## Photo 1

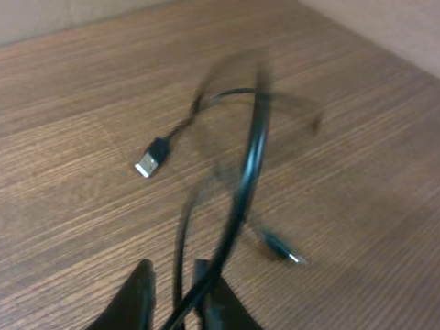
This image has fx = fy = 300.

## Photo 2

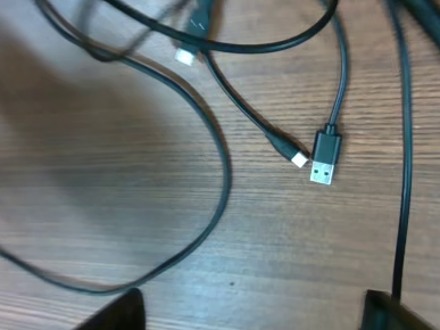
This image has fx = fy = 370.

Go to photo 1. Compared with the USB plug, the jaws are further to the right in the image.
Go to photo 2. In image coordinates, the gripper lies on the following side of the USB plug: left.
